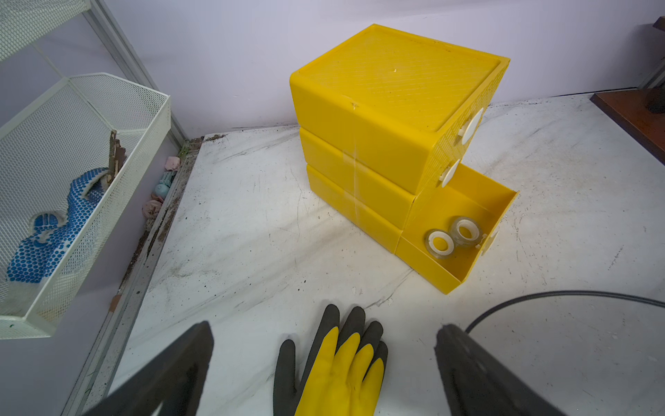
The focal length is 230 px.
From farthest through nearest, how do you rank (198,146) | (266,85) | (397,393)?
(198,146) > (266,85) > (397,393)

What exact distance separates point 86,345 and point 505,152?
2.781ft

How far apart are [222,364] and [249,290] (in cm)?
9.7

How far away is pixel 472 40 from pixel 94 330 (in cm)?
87.5

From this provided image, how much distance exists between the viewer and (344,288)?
368mm

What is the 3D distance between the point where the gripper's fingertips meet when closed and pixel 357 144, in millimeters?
224

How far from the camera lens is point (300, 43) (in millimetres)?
484

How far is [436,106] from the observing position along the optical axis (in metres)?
0.245

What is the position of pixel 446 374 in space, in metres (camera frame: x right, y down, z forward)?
(0.044, 0.058, 0.084)

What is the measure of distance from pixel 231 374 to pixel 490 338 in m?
0.352

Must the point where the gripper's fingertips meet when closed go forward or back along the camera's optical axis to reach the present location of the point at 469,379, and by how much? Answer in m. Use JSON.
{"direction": "back", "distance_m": 0.020}

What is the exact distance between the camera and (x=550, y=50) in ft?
1.662

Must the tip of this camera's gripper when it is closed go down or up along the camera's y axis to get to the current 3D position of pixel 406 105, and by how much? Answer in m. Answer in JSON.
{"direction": "up", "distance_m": 0.149}

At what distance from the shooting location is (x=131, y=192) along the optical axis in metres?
0.332

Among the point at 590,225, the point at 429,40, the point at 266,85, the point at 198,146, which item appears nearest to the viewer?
the point at 429,40

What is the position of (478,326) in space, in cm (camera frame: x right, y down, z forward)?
(21.0, 15.8, 32.4)

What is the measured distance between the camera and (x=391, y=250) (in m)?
0.380

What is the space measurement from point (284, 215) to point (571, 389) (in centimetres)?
45.6

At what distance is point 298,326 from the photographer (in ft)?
1.124

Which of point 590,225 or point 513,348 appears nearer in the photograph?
point 513,348

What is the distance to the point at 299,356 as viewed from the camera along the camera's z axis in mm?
321

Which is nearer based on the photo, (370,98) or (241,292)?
(370,98)

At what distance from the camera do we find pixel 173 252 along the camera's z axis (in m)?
0.431

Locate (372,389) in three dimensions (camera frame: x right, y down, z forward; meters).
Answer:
(0.055, 0.207, 0.279)

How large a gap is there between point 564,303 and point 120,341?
66.1cm

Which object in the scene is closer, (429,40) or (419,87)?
(419,87)

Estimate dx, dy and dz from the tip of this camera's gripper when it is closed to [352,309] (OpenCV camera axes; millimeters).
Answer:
(38, 97, 254)
